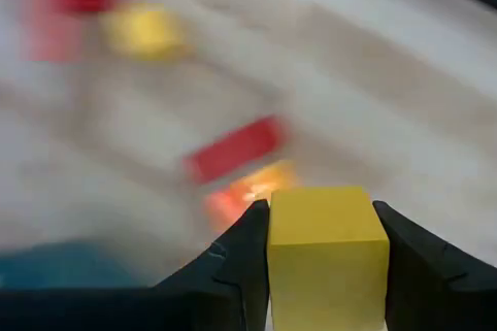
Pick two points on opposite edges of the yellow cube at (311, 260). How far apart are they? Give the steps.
Real span ≈ 3.0 cm
Endpoints: (268, 260), (388, 260)
Apparent span = 388 - 268 = 120 px
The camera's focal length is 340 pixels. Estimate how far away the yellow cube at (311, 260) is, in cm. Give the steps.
Distance = focal length × real span / apparent span = 340 × 3.0 / 120 = 8.5 cm
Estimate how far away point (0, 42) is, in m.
0.281
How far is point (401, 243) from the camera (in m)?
0.077
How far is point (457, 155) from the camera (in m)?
0.250
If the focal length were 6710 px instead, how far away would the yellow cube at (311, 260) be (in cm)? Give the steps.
Distance = focal length × real span / apparent span = 6710 × 3.0 / 120 = 167.8 cm
